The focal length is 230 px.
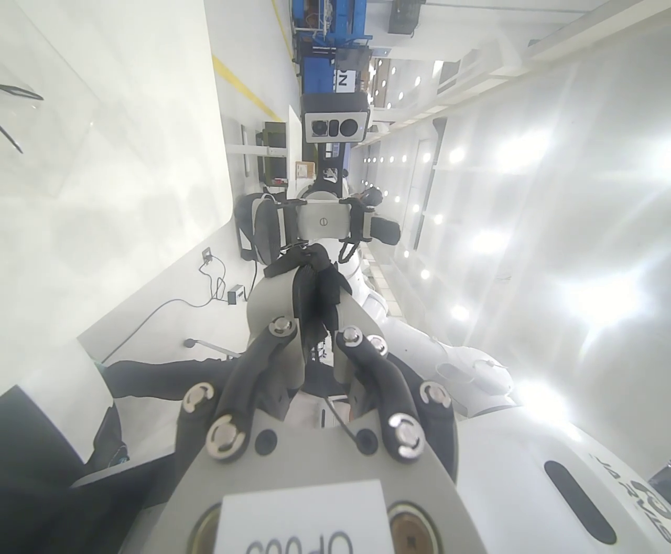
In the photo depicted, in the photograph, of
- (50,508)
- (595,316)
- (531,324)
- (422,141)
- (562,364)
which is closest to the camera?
(50,508)

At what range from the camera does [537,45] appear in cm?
386.5

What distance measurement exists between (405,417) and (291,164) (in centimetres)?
211.6

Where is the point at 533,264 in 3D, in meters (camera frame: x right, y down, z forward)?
(3.677, -0.195, 4.074)

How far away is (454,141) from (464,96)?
815mm

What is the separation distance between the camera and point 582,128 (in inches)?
136.45

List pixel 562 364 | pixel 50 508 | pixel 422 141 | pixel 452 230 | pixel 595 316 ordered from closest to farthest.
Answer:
pixel 50 508 → pixel 595 316 → pixel 562 364 → pixel 452 230 → pixel 422 141

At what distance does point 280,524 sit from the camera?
4.6 cm

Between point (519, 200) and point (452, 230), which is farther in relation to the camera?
point (452, 230)

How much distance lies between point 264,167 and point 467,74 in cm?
462.5

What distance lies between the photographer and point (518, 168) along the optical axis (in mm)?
4197

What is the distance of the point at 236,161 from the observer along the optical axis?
232.0 cm

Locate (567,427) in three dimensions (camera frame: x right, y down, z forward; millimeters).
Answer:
(368, 228, 351)

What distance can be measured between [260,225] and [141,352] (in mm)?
1380

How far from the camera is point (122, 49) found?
0.828 ft

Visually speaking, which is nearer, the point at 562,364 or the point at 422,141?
the point at 562,364

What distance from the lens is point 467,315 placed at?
5.10 metres

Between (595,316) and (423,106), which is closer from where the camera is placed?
(595,316)

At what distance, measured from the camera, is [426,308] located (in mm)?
5790

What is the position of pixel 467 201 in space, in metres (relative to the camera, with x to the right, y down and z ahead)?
(3.067, -1.571, 4.960)

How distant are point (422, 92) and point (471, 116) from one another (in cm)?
137.1

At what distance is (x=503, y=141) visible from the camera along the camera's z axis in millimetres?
4384

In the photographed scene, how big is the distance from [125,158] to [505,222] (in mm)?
5575
